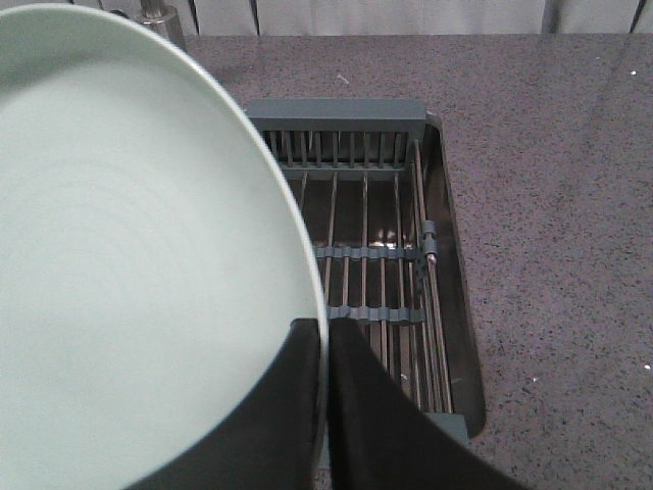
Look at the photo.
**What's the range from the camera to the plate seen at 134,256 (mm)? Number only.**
153

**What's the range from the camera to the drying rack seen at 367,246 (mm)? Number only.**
479

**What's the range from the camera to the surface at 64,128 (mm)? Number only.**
154

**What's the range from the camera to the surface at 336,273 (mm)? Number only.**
466

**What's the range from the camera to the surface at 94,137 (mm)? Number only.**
152

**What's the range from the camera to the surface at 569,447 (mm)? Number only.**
290

